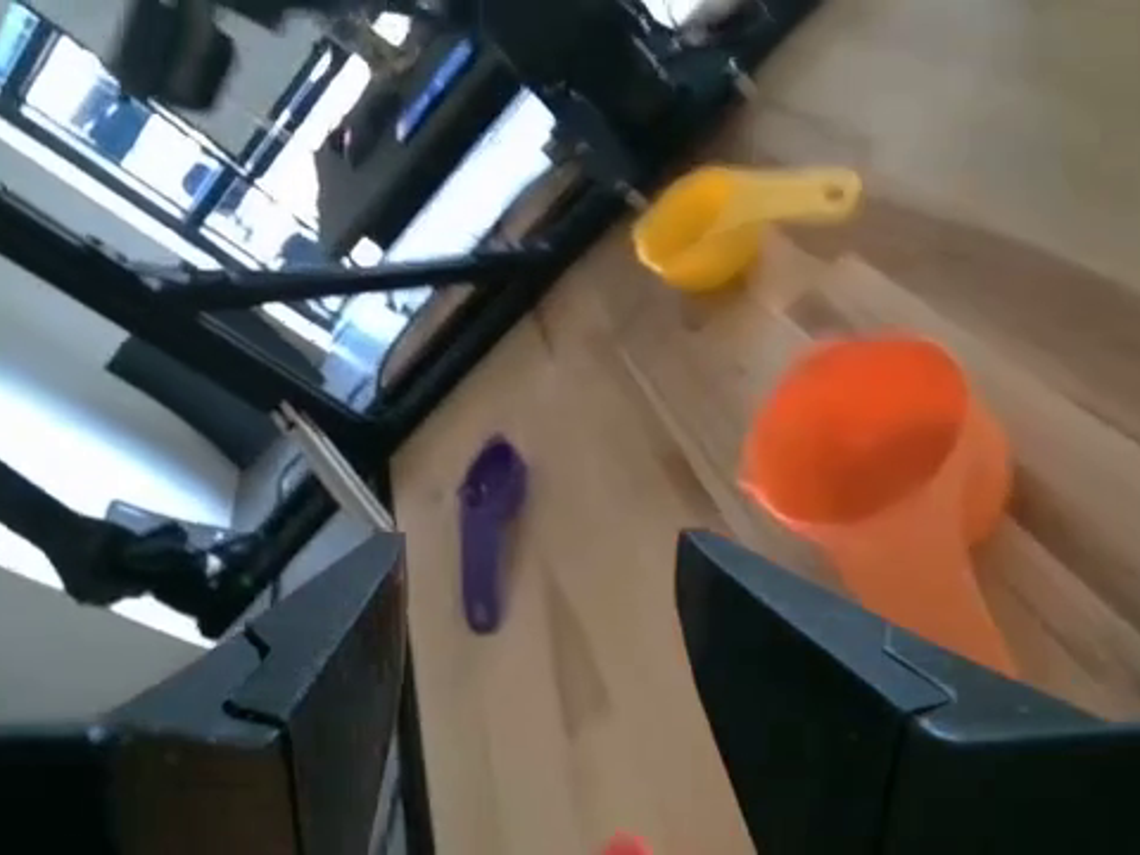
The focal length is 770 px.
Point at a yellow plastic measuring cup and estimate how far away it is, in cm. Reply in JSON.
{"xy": [697, 233], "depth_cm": 46.0}
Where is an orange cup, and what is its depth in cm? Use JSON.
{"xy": [877, 459], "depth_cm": 31.0}
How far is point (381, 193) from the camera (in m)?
0.988
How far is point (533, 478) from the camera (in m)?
0.519
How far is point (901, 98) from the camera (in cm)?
43.4
